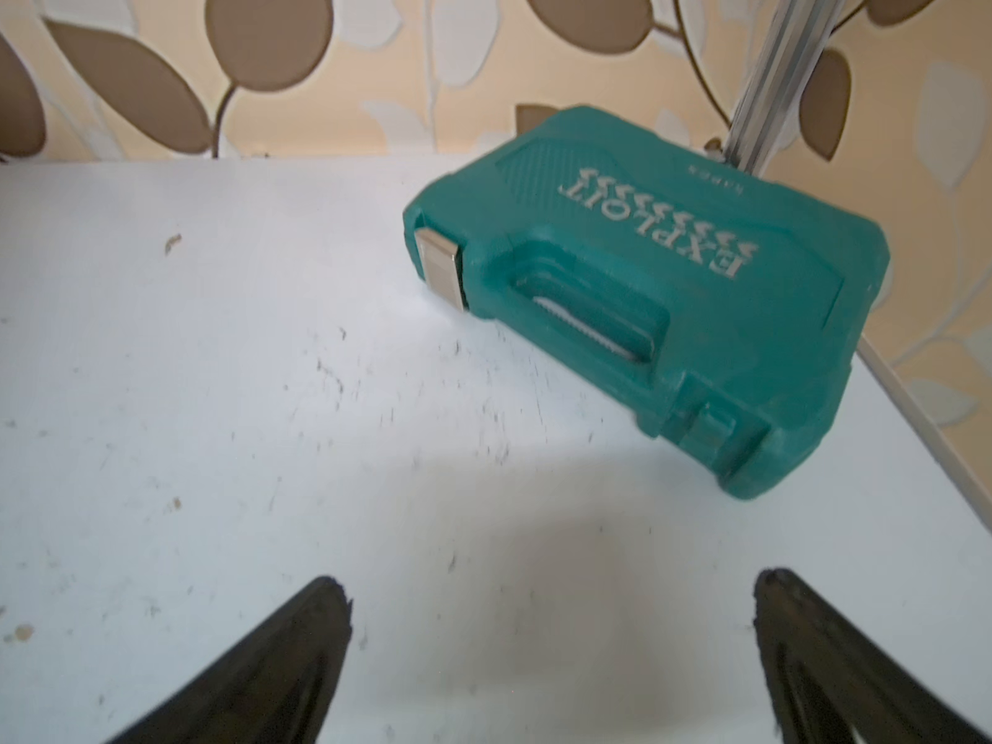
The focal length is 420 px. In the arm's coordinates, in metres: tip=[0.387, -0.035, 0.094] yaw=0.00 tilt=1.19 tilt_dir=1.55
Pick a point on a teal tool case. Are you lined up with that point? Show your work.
Teal tool case: at (694, 283)
Going straight down, the gripper lands at: (530, 666)
Error right in the picture ≈ 0.077 m
Error up in the picture ≈ 0.148 m
Picture right, in the arm's axes = (cos(yaw), sin(yaw)) = (cos(0.00), sin(0.00)) = (1.000, 0.000)
Picture up, in the arm's axes = (-sin(yaw), cos(yaw)) = (0.000, 1.000)
Move = error right × picture right + error up × picture up = 0.077 × (1.000, 0.000) + 0.148 × (0.000, 1.000) = (0.077, 0.148) m
Target = tip + move = (0.387, -0.035) + (0.077, 0.148) = (0.464, 0.113) m
Length of the move = √(0.077² + 0.148²) = 0.167 m
Lined up (within 0.02 m)? 0.167 ≥ 0.02, so no
